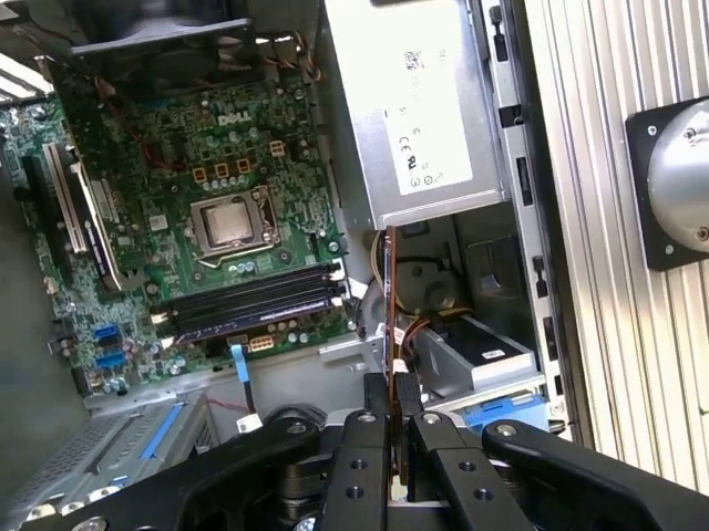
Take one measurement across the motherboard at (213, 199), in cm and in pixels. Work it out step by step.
Physical span: about 24.6 cm
Opposite edges: (32, 244), (324, 172)
Span in pixels = sqrt((324 - 32)^2 + (244 - 172)^2) = 301 px
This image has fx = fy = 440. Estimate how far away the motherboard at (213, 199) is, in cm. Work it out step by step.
Depth = focal length * physical span / span in pixels = 440 * 24.6 / 301 = 36.0 cm
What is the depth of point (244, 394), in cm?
40.4
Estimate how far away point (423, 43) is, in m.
0.236
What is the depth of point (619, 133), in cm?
42.5
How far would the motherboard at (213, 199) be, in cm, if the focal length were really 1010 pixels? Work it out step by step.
Depth = focal length * physical span / span in pixels = 1010 * 24.6 / 301 = 82.5 cm
